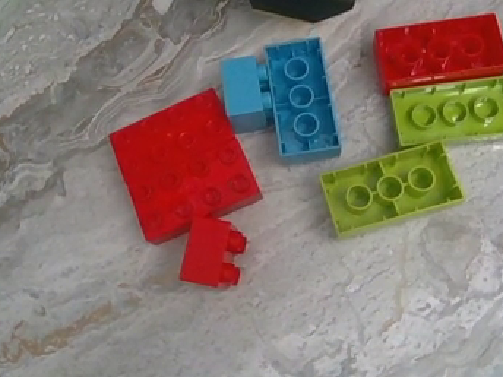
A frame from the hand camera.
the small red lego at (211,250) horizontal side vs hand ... left
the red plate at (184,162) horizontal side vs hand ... left
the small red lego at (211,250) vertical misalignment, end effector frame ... down by 106 mm
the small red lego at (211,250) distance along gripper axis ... 150 mm
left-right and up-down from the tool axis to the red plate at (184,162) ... left by 32 mm, down by 83 mm
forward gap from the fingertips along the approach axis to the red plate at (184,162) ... 192 mm
